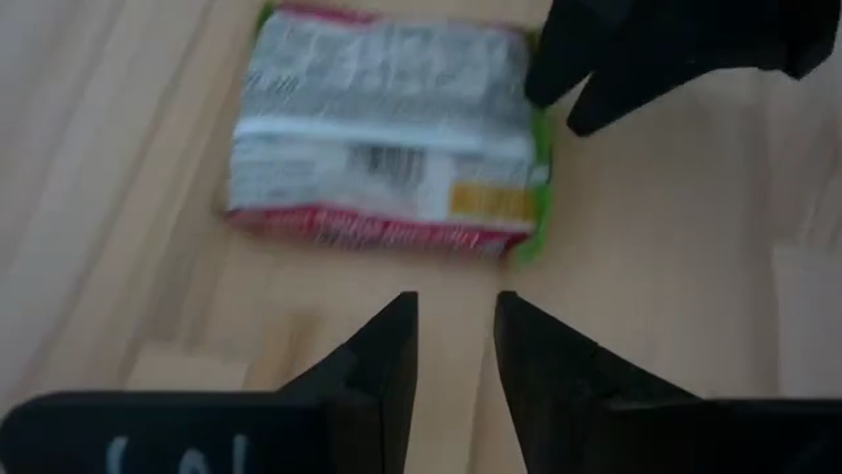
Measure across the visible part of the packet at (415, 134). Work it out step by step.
Physical span ~ 11.6 cm
Opposite edges: (240, 116), (547, 148)
Span in pixels = sqrt((547 - 240)**2 + (148 - 116)**2) = 309 px
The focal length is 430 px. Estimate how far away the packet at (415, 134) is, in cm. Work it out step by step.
Distance = focal length * physical span / span in pixels = 430 * 11.6 / 309 = 16.1 cm
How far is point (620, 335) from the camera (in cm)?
18.6
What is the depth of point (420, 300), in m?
0.178
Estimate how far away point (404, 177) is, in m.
0.158
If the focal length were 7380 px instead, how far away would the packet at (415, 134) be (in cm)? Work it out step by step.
Distance = focal length * physical span / span in pixels = 7380 * 11.6 / 309 = 277.0 cm
